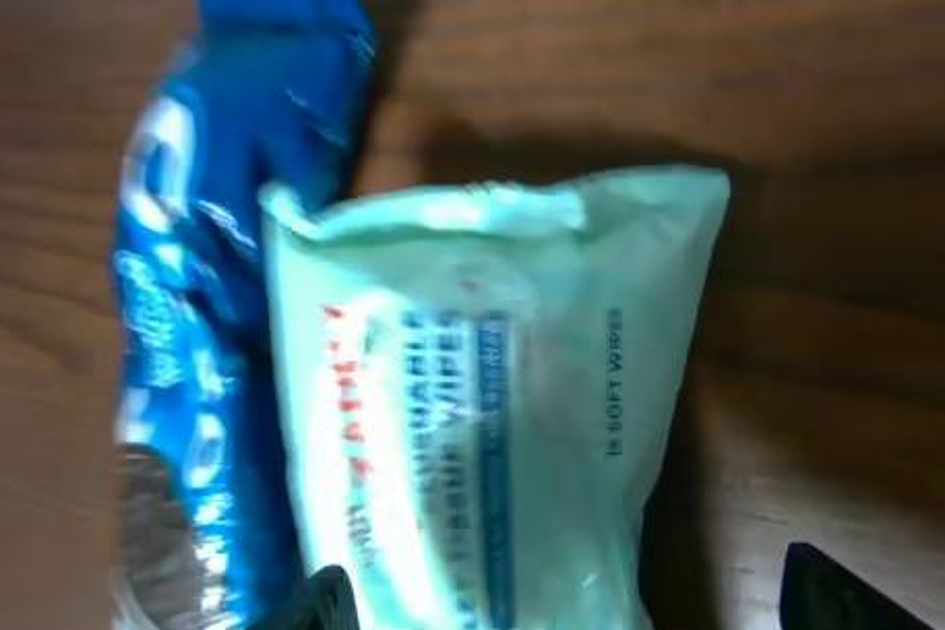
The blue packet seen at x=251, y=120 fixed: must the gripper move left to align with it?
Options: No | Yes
Yes
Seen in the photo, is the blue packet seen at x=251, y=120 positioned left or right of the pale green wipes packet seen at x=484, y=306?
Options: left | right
left
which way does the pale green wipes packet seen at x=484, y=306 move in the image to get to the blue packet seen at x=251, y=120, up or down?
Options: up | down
up
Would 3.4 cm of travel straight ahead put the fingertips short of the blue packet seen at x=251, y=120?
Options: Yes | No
Yes
